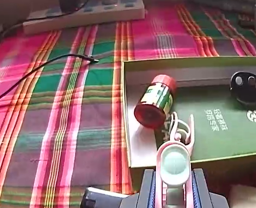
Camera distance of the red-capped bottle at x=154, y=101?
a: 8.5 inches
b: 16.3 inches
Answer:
a
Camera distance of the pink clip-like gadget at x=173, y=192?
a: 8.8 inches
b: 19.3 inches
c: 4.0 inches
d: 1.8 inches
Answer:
c
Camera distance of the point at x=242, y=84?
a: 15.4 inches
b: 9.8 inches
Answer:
b
